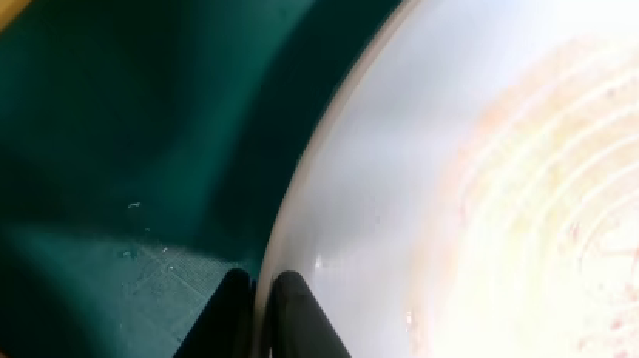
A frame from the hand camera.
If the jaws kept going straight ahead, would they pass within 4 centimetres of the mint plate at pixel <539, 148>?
no
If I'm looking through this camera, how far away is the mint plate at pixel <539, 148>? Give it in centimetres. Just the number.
10.6
